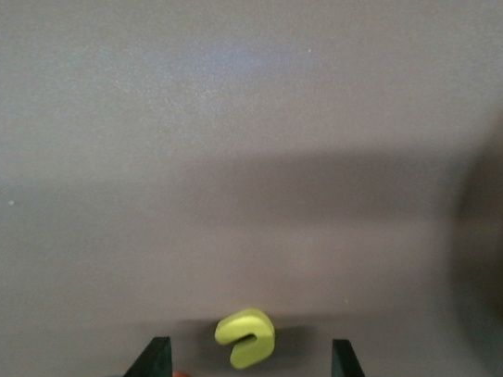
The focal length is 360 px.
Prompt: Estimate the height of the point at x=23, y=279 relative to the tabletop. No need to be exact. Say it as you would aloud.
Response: Zero centimetres.

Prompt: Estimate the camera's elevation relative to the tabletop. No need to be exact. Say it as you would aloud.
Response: Fifteen centimetres.

